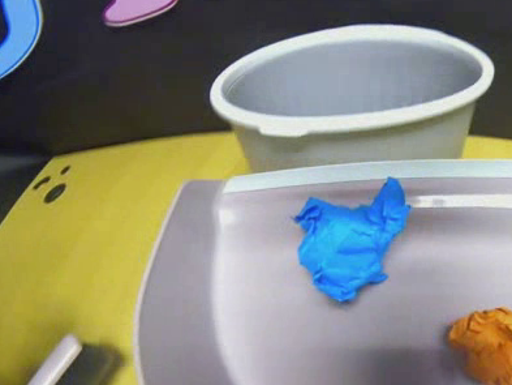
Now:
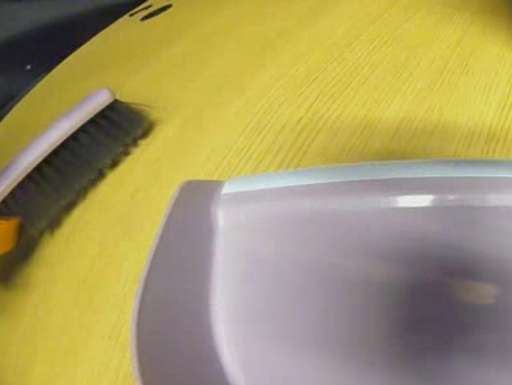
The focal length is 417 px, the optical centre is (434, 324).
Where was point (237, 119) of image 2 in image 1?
[125, 343]
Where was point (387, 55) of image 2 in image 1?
hidden
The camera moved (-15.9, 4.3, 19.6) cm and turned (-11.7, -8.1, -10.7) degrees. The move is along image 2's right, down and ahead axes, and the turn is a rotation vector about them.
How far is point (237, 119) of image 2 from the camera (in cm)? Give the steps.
In image 1: (125, 343)
Lens distortion: too large to triangulate
Depth by eye ≈ 24.2 cm
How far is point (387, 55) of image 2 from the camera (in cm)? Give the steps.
In image 1: hidden, so can't triangulate
Depth by eye ≈ 25.6 cm
